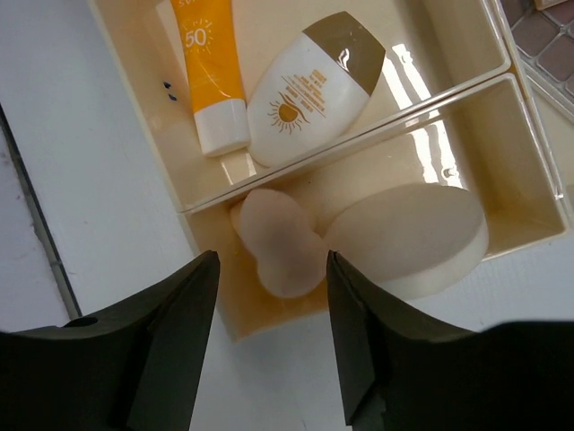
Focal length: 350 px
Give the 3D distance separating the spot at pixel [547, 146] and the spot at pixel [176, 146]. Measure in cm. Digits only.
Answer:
17.9
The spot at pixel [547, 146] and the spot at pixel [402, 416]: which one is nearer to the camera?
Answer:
spot at pixel [402, 416]
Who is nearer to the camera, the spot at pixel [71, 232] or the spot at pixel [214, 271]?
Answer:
spot at pixel [214, 271]
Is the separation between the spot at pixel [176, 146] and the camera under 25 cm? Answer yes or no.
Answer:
yes
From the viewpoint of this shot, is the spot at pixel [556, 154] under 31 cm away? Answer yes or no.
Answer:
yes
